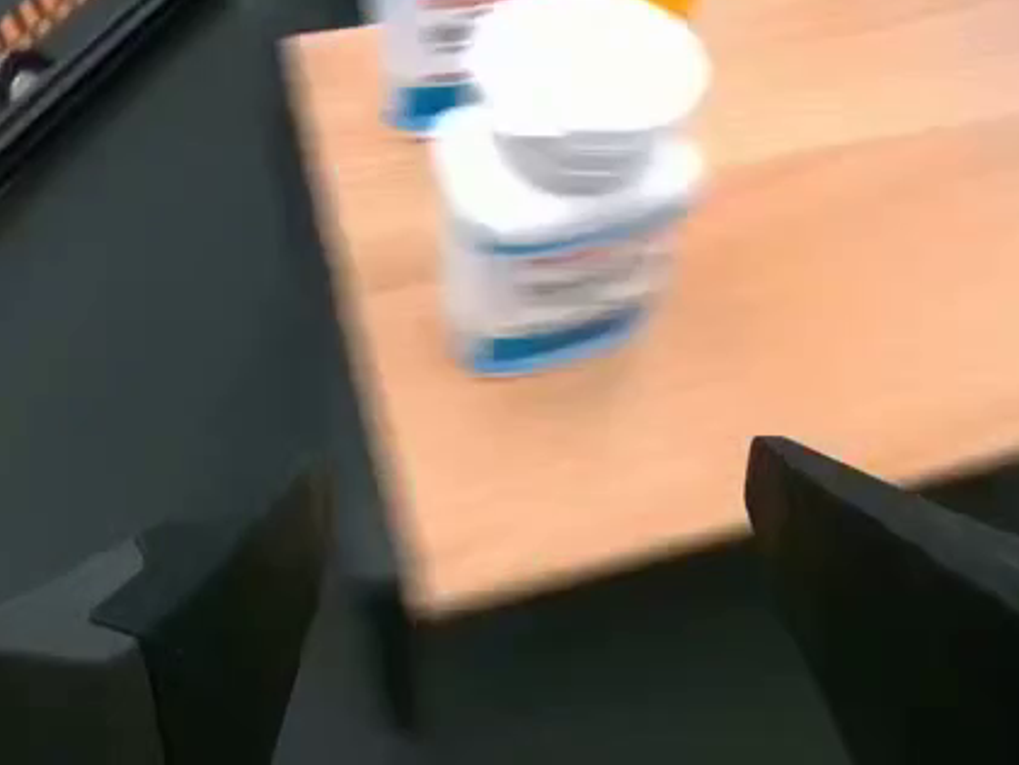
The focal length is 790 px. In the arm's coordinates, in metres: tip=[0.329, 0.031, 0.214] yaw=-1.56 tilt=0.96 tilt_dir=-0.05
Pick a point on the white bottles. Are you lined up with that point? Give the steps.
White bottles: at (565, 185)
Going straight down, the gripper lands at: (479, 622)
Gap right in the image ≈ 0.010 m
Gap up in the image ≈ 0.059 m
Image right, in the arm's axes = (cos(yaw), sin(yaw)) = (cos(-1.56), sin(-1.56)) = (0.011, -1.000)
Image up, in the arm's axes = (-sin(yaw), cos(yaw)) = (1.000, 0.011)
Move = gap right * image right + gap up * image up = 0.010 * (0.011, -1.000) + 0.059 * (1.000, 0.011) = (0.059, -0.009) m
Target = tip + move = (0.329, 0.031) + (0.059, -0.009) = (0.388, 0.022) m
Distance to move = sqrt(0.059^2 + (-0.009)^2) = 0.060 m
Lined up (within 0.02 m)? 0.060 >= 0.02, so no
